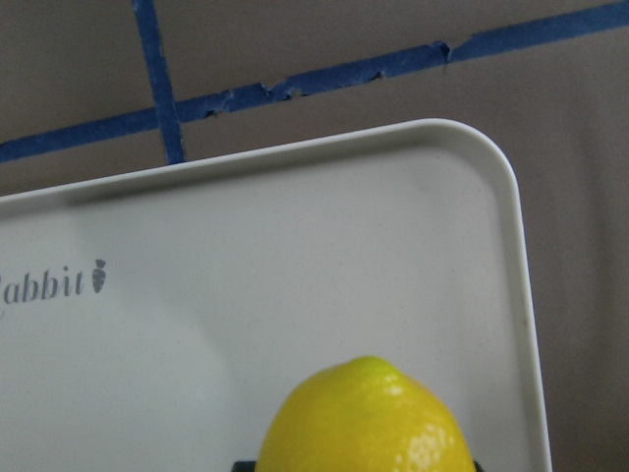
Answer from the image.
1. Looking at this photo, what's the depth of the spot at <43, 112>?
22.2 centimetres
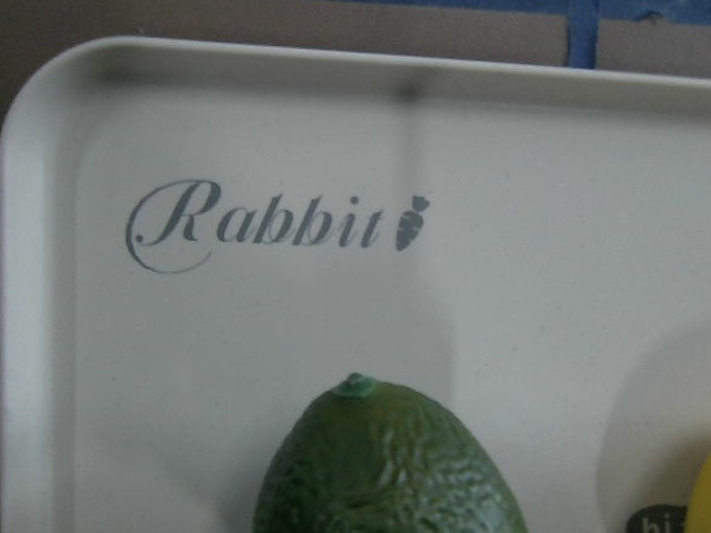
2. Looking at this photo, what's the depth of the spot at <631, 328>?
18.3 centimetres
